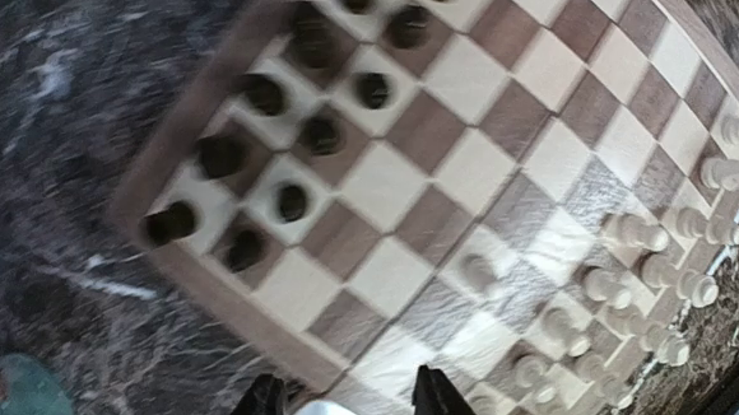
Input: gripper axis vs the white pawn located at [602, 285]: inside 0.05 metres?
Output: no
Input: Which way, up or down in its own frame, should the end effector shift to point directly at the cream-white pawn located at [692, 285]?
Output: down
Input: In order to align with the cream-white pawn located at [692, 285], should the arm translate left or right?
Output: right
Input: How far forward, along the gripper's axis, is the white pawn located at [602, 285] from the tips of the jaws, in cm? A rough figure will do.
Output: 8 centimetres
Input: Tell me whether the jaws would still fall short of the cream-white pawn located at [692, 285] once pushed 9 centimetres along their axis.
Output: no
